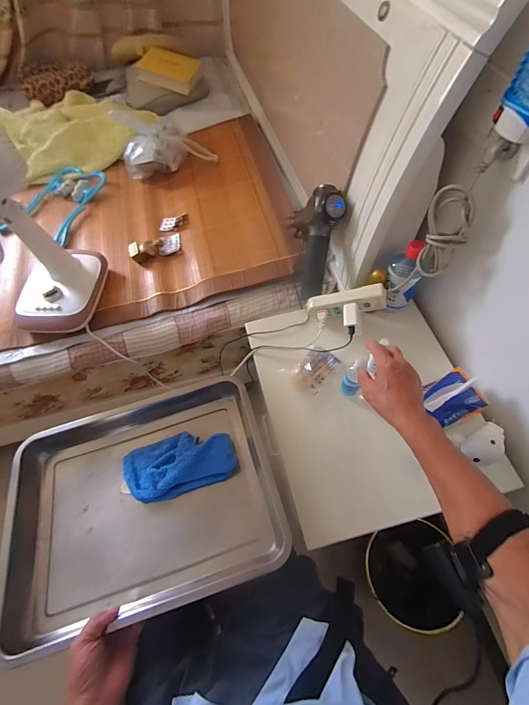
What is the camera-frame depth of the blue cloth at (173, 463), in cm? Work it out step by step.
Edge pixels: (122, 485), (234, 445)
True size parallel to the image plane ≈ 22.1 cm
Size in the image = √((234 - 122)² + (485 - 445)²) = 119 px
Focal length ≈ 330 px
Distance = focal length × true size / size in the image = 330 × 22.1 / 119 = 61.3 cm
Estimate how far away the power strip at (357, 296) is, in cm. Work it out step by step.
Edge pixels: (306, 309), (386, 295)
True size parallel to the image plane ≈ 18.0 cm
Size in the image = √((386 - 306)² + (309 - 295)²) = 81 px
Distance = focal length × true size / size in the image = 330 × 18.0 / 81 = 73.3 cm
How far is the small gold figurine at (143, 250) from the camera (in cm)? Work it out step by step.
Edge pixels: (128, 246), (161, 246)
True size parallel to the image plane ≈ 9.7 cm
Size in the image = 161 - 128 = 33 px
Distance = focal length × true size / size in the image = 330 × 9.7 / 33 = 97.0 cm
